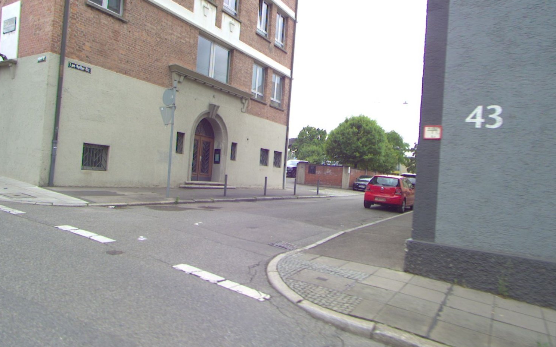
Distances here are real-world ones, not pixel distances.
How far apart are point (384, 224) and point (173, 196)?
7.19 m

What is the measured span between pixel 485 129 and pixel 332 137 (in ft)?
107

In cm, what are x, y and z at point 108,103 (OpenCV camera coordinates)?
(-603, -239, 1308)

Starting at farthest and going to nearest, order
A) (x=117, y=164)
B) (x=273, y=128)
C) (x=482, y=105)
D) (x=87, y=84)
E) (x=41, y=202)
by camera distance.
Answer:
(x=273, y=128)
(x=117, y=164)
(x=87, y=84)
(x=41, y=202)
(x=482, y=105)

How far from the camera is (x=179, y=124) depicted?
16.0m

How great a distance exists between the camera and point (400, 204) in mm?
14663

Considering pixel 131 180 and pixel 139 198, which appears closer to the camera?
pixel 139 198

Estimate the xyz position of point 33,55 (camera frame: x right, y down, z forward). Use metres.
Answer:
(-7.86, -3.67, 11.83)

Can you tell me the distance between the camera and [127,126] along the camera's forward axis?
13.8 metres

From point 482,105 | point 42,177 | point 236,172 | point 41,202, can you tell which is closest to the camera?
point 482,105

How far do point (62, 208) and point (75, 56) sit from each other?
18.8 feet

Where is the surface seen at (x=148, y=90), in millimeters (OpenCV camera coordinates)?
(-5116, -3135, 14461)

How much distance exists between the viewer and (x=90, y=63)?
1247 cm

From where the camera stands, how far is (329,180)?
3197 cm

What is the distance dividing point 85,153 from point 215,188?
632cm

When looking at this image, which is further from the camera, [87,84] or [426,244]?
[87,84]

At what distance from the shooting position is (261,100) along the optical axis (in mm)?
21922

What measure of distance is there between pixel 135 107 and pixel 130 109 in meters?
0.26

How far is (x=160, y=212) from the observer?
968 centimetres

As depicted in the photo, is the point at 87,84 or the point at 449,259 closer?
the point at 449,259

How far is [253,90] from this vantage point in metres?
20.9

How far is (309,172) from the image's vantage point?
3181cm

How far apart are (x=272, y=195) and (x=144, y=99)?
7.45m
